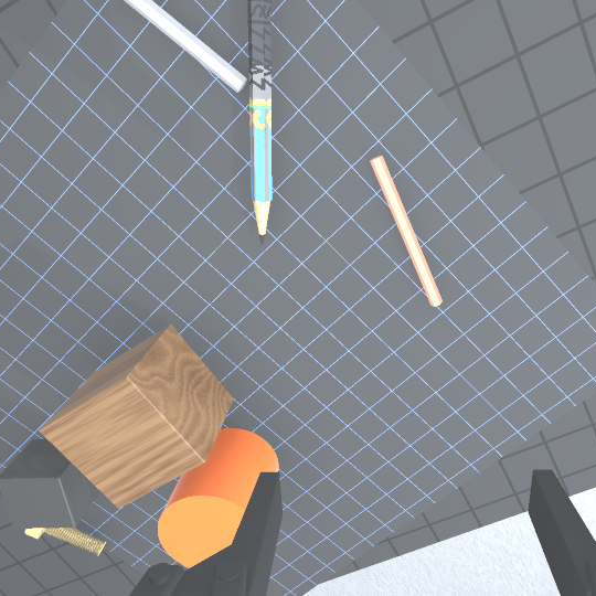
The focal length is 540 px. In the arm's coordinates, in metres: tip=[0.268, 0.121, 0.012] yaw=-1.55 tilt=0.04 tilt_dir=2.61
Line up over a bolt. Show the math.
Bolt: at (71, 535)
Going straight down, the gripper lands at: (395, 334)
Gap right in the image ≈ -0.173 m
Gap up in the image ≈ -0.114 m
Image right, in the arm's axes = (cos(yaw), sin(yaw)) = (cos(-1.55), sin(-1.55)) = (0.021, -1.000)
Image up, in the arm's axes = (-sin(yaw), cos(yaw)) = (1.000, 0.021)
Move = gap right × image right + gap up × image up = -0.173 × (0.021, -1.000) + (-0.114) × (1.000, 0.021) = (-0.118, 0.171) m
Goal = tip + move = (0.268, 0.121) + (-0.118, 0.171) = (0.150, 0.292) m
Length of the move = √((-0.118)² + 0.171²) = 0.208 m
Lined up already (within 0.02 m)? 0.208 ≥ 0.02, so no
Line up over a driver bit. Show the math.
Driver bit: at (406, 230)
Going straight down, the gripper lands at: (395, 334)
Gap right in the image ≈ 0.004 m
Gap up in the image ≈ 0.051 m
Image right, in the arm's axes = (cos(yaw), sin(yaw)) = (cos(-1.55), sin(-1.55)) = (0.021, -1.000)
Image up, in the arm's axes = (-sin(yaw), cos(yaw)) = (1.000, 0.021)
Move = gap right × image right + gap up × image up = 0.004 × (0.021, -1.000) + 0.051 × (1.000, 0.021) = (0.051, -0.003) m
Goal = tip + move = (0.268, 0.121) + (0.051, -0.003) = (0.319, 0.118) m
Length of the move = √(0.051² + (-0.003)²) = 0.051 m
Lined up already (within 0.02 m)? 0.051 ≥ 0.02, so no
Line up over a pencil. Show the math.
Pencil: at (261, 108)
Going straight down, the gripper lands at: (395, 334)
Gap right in the image ≈ -0.053 m
Gap up in the image ≈ 0.100 m
Image right, in the arm's axes = (cos(yaw), sin(yaw)) = (cos(-1.55), sin(-1.55)) = (0.021, -1.000)
Image up, in the arm's axes = (-sin(yaw), cos(yaw)) = (1.000, 0.021)
Move = gap right × image right + gap up × image up = -0.053 × (0.021, -1.000) + 0.100 × (1.000, 0.021) = (0.099, 0.055) m
Goal = tip + move = (0.268, 0.121) + (0.099, 0.055) = (0.367, 0.176) m
Length of the move = √(0.099² + 0.055²) = 0.113 m
Lined up already (within 0.02 m)? 0.113 ≥ 0.02, so no
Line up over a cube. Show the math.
Cube: at (141, 418)
Going straight down, the gripper lands at: (395, 334)
Gap right in the image ≈ -0.102 m
Gap up in the image ≈ -0.013 m
Image right, in the arm's axes = (cos(yaw), sin(yaw)) = (cos(-1.55), sin(-1.55)) = (0.021, -1.000)
Image up, in the arm's axes = (-sin(yaw), cos(yaw)) = (1.000, 0.021)
Move = gap right × image right + gap up × image up = -0.102 × (0.021, -1.000) + (-0.013) × (1.000, 0.021) = (-0.015, 0.102) m
Goal = tip + move = (0.268, 0.121) + (-0.015, 0.102) = (0.253, 0.223) m
Length of the move = √((-0.015)² + 0.102²) = 0.103 m
Lined up already (within 0.02 m)? 0.103 ≥ 0.02, so no
